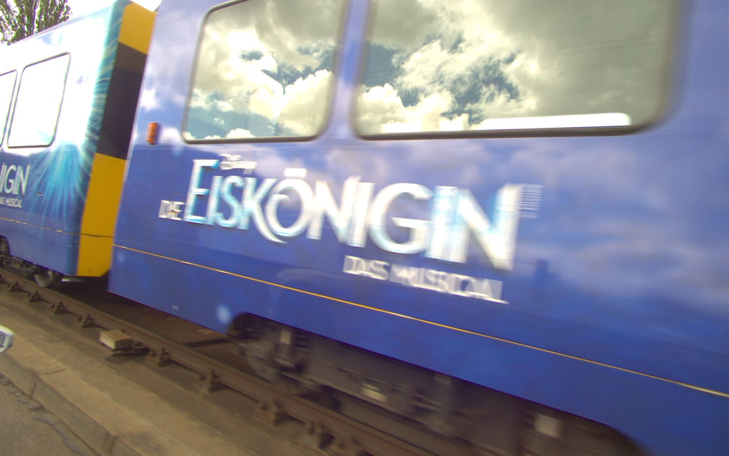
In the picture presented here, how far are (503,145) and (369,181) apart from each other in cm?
73

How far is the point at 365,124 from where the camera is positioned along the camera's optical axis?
2.21m

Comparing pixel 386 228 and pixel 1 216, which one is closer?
pixel 386 228

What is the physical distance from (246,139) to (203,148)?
515mm

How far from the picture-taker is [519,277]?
5.33ft

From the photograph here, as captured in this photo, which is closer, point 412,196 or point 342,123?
point 412,196

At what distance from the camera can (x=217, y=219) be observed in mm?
2718

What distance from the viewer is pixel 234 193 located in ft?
8.77

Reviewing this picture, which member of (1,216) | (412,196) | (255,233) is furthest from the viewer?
(1,216)

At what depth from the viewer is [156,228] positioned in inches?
122

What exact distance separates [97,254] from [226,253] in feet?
6.11

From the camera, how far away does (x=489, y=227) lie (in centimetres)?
177

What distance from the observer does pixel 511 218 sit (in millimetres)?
1717

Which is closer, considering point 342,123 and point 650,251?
point 650,251

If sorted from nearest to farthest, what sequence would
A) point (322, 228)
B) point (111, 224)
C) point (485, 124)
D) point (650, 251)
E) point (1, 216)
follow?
point (650, 251) < point (485, 124) < point (322, 228) < point (111, 224) < point (1, 216)

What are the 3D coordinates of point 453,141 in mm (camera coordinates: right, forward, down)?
(448, 1908, -472)

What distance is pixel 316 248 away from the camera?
223cm

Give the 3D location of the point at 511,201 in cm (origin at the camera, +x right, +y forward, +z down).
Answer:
(66, 172, -16)

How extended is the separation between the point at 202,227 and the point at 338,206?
1.19 metres

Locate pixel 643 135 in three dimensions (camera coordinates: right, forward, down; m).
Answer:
(1.12, 1.51, -0.40)

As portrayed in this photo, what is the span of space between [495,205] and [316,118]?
1.25 metres

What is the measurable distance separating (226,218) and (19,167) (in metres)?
4.01

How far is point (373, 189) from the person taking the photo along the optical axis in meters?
2.12
